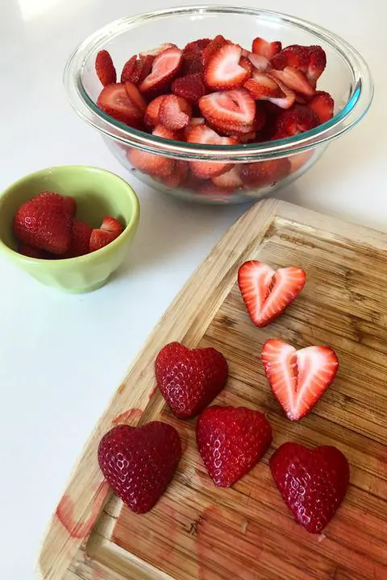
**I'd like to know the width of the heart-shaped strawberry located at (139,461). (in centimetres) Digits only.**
4.3

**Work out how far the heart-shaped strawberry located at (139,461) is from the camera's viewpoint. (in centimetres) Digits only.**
45.0

